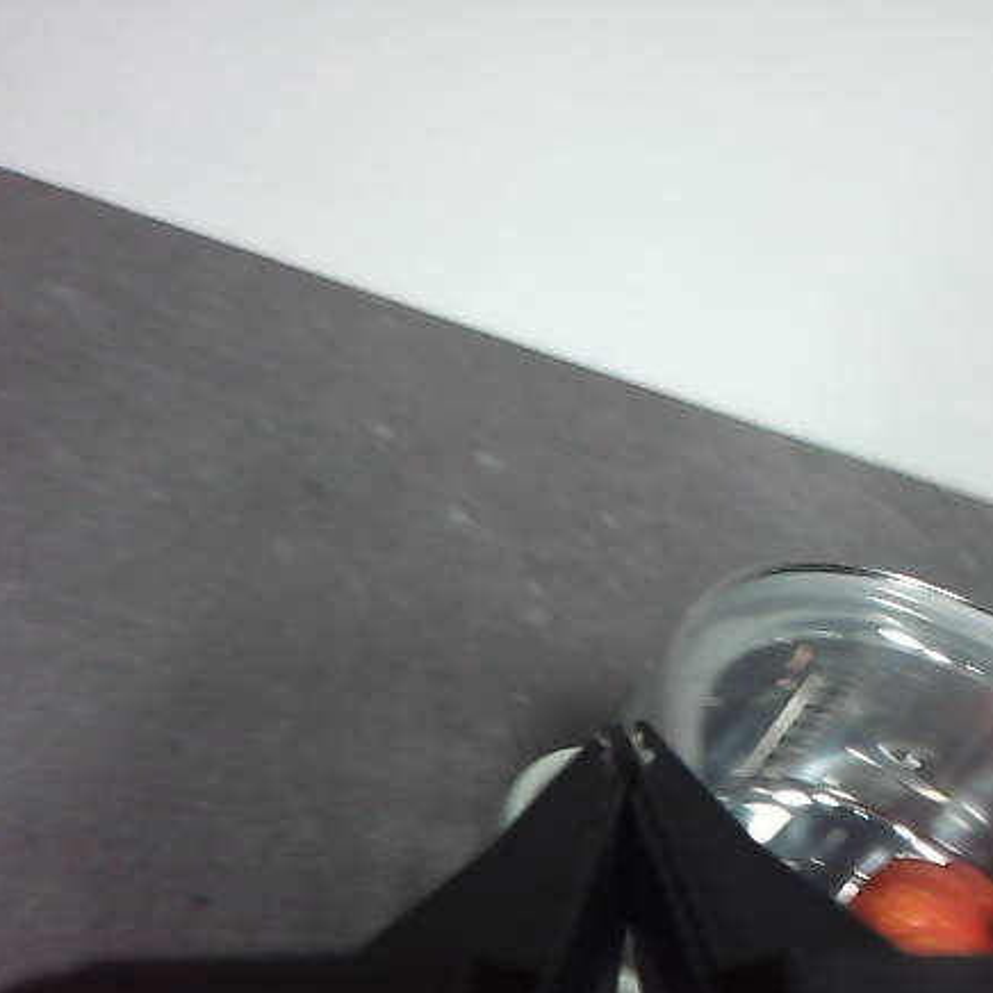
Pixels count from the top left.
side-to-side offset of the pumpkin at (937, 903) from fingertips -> 0.091m to the right
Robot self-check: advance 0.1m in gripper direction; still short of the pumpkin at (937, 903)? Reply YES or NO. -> YES
